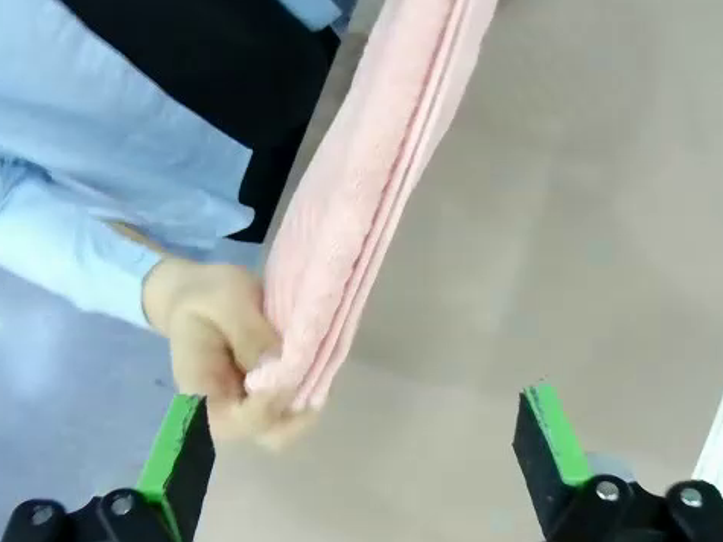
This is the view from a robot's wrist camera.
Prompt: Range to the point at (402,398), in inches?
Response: 24.8

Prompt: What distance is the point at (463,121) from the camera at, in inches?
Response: 25.7

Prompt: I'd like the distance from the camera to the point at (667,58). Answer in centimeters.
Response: 58.1

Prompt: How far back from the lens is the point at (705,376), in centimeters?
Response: 53.1

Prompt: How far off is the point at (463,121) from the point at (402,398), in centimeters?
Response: 34.1

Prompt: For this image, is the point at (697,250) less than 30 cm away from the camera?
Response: no

